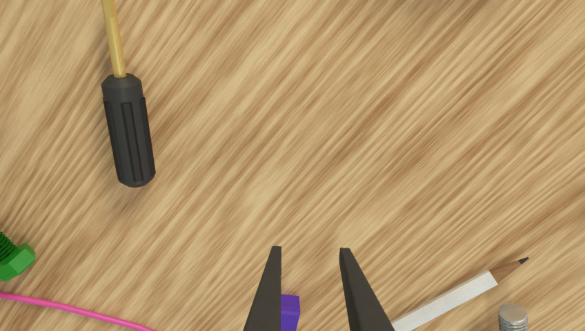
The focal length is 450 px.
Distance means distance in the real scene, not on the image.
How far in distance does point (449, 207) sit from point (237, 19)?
0.153 metres

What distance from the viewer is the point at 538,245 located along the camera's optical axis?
0.880 ft

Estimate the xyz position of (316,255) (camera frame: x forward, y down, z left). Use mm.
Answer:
(265, 53, -14)

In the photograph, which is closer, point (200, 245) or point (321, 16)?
point (321, 16)

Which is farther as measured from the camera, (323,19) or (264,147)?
(264,147)

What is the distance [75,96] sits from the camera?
0.712 ft

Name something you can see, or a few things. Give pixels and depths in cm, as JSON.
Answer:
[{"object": "block", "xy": [290, 312], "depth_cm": 26.2}, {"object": "pencil", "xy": [454, 296], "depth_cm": 27.2}, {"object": "screwdriver", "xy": [125, 112], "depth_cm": 20.2}]

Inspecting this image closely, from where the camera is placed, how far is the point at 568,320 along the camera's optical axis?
29.6 centimetres

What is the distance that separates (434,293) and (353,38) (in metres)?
0.168

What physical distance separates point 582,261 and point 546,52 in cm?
13.8

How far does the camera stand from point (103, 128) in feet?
0.738

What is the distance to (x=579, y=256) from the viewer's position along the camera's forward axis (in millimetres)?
273

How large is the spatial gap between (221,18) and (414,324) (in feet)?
0.692

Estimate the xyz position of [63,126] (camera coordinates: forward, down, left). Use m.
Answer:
(0.223, -0.019, 0.114)

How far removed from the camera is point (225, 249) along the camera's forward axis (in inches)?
10.24

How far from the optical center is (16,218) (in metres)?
0.245

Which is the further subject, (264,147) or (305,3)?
(264,147)

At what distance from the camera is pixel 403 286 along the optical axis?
278mm
